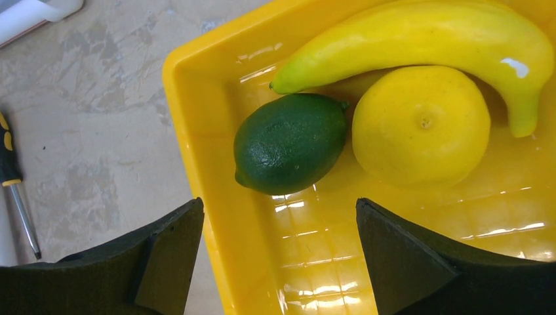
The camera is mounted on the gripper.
If you had to nudge the lemon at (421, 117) out of the gripper's reach, which direction, left or right, in the camera frame would you nudge it? Answer: Right
Drag the banana horizontally toward the nearest side edge of the frame. Which of its sides is at the front, left or right? Answer: Right
If y increases upward from the bottom of the image, is the y of the lemon minus the y of the banana negative or positive? Answer: Negative
If the gripper moved a little to the right in this view, would it get closer to the lemon? Answer: Yes
